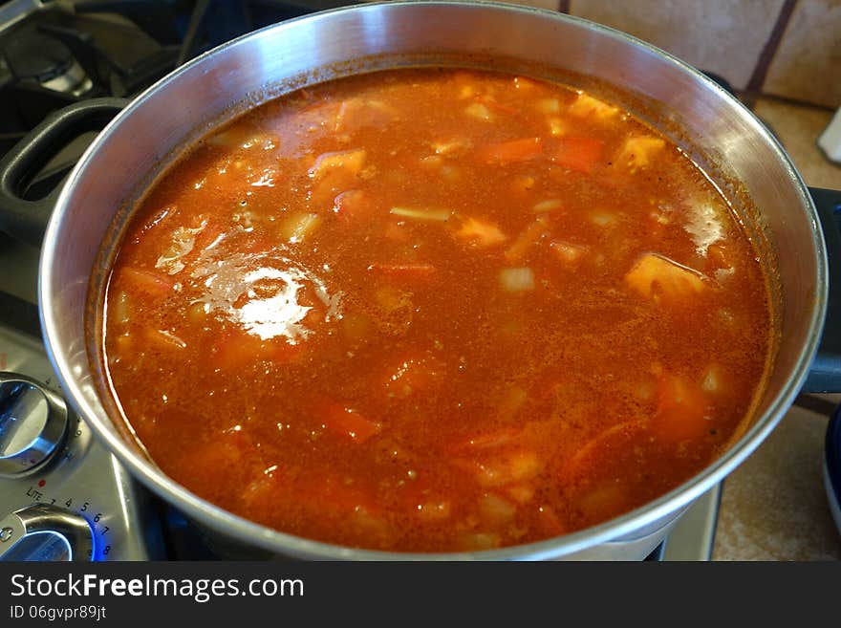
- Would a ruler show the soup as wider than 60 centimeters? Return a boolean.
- false
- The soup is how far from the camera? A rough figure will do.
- 40 centimeters
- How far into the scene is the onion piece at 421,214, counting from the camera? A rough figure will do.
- 43 centimeters
